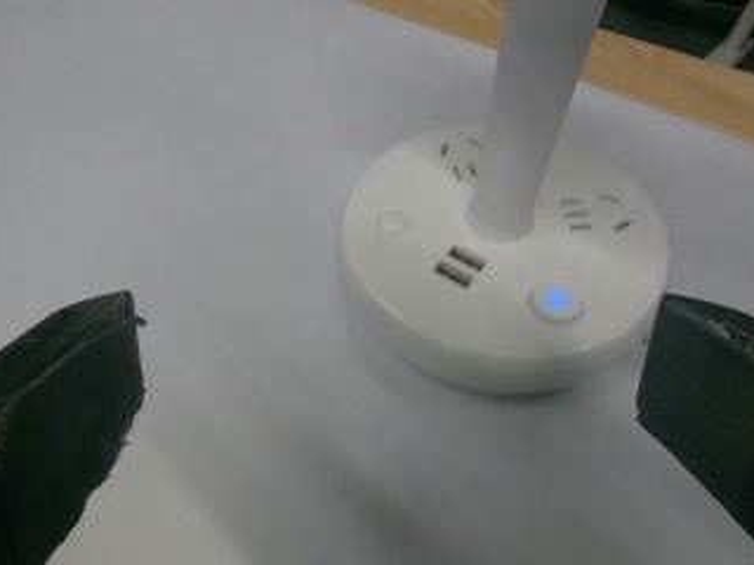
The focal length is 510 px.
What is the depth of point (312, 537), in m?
0.154
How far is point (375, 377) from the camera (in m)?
0.184
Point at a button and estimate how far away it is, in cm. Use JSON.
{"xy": [557, 304], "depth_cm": 16.1}
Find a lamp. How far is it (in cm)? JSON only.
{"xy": [505, 253], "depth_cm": 17.5}
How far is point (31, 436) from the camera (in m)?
0.061
